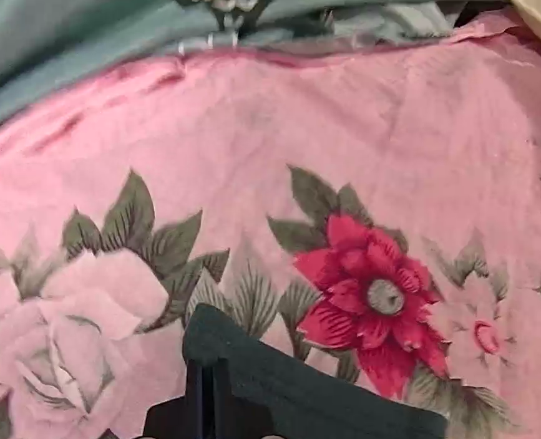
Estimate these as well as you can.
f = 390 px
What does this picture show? It shows a close view of pink floral fabric with a greyish-teal cloth above it and a dark green piece of material at the bottom.
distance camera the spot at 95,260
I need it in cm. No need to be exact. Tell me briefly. 18cm.
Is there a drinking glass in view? No, there is no drinking glass in view.
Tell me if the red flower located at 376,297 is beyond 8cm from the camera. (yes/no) yes
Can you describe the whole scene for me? A pink fabric printed with flowers and grey-green leaves fills most of the view. A greyish-teal cloth lies along the top, and a dark green piece of material is at the bottom, next to black parts that look like a gripper.
